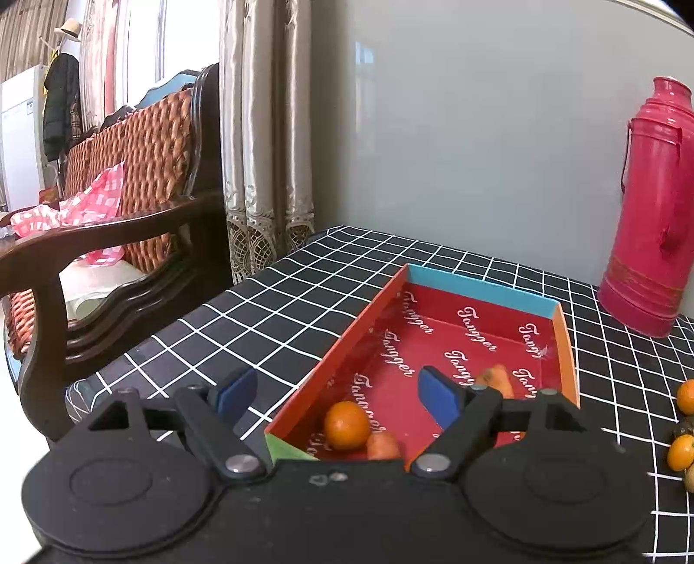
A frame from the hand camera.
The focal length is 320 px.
**Question:** Depth estimate for the spot at pixel x=264, y=398, please. [cm]
**Answer:** 23.6 cm

**Question:** What depth would a depth sensor at the camera report for the spot at pixel x=351, y=227, in cm?
**Answer:** 60.7 cm

**Question:** What's the camera's distance to the spot at pixel x=328, y=123, in cm?
**Answer:** 57.6 cm

**Question:** From the camera's point of view, how much farther is the spot at pixel x=456, y=80 than the spot at pixel x=450, y=369, in cm?
**Answer:** 16.3 cm

**Question:** Find the depth of the spot at pixel x=139, y=223. [cm]
**Answer:** 48.9 cm

**Question:** Estimate depth: the spot at pixel x=551, y=112. [cm]
**Answer:** 36.3 cm

